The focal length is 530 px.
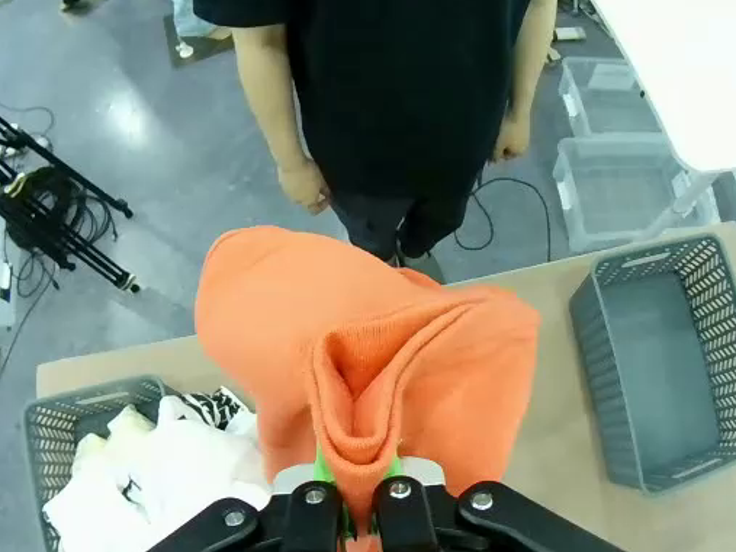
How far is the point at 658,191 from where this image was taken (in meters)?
1.735

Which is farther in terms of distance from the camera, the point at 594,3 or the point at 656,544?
the point at 594,3

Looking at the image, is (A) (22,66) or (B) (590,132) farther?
(A) (22,66)

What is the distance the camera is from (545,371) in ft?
2.272

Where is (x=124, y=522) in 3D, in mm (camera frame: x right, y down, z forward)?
(-272, 280, 504)

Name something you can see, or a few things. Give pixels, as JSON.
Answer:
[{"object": "orange-red cloth", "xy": [381, 363]}]

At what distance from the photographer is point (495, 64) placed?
0.660 m

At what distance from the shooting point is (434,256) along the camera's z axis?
1.693 m

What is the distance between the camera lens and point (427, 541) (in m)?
0.088

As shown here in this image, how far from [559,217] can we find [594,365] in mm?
1178

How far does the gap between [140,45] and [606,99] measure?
2.028 meters

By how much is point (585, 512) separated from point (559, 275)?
339 millimetres

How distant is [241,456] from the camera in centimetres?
55.9

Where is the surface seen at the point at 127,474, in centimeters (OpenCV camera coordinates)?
(-28.8, 24.1, 55.8)

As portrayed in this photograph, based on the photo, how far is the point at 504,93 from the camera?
74.7cm

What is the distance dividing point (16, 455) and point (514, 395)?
6.469 ft

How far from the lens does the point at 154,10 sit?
7.102 ft

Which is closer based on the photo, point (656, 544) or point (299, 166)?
point (656, 544)
